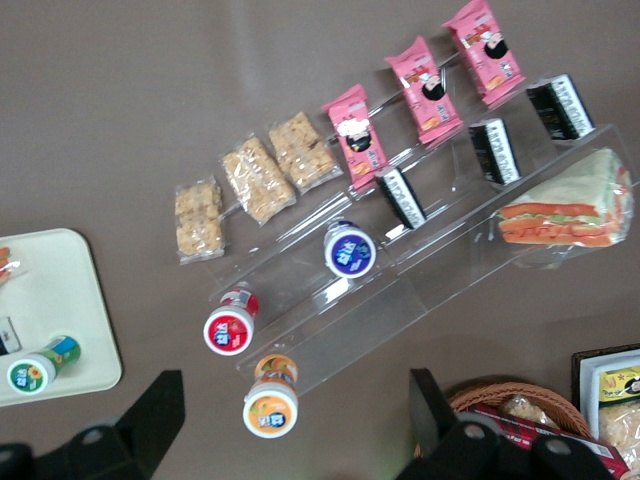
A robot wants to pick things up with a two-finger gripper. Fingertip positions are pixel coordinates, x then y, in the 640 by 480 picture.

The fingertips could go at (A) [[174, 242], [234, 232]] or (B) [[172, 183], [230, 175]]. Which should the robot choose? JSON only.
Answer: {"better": "A", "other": "slips"}

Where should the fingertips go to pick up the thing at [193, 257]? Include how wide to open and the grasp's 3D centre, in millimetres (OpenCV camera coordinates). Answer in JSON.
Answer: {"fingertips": [[172, 224], [229, 216]], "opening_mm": 83, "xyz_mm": [-177, -29, 552]}

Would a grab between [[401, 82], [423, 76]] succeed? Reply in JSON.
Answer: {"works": false, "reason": "too_narrow"}

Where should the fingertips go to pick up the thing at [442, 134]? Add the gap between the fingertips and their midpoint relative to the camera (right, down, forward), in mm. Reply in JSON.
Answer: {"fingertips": [[395, 115], [447, 83]], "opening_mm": 82, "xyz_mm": [132, -192, 521]}

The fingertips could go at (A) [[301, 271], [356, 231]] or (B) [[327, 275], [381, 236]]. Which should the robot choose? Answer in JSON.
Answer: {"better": "B", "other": "finger_hits_object"}

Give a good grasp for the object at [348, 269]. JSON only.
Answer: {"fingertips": [[318, 261], [378, 234]]}

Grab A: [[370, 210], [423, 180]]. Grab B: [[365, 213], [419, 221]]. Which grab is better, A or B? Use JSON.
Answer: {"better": "A", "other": "blocked"}

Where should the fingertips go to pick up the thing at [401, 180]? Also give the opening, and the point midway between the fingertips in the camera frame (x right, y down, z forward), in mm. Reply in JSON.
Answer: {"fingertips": [[379, 207], [416, 185]], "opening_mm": 51, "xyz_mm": [89, -53, 469]}

